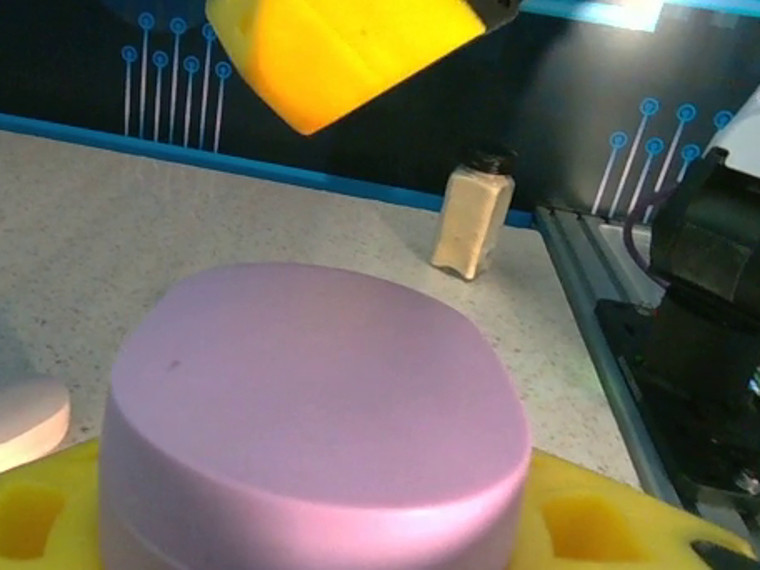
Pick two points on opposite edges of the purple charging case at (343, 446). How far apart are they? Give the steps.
Actual size ~ 3.5 cm
Edges: (100, 446), (529, 446)
Size in pixels = 529 - 100 = 429 px
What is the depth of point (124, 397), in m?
0.053
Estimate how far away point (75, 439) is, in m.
0.319
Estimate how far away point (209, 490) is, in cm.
4.4
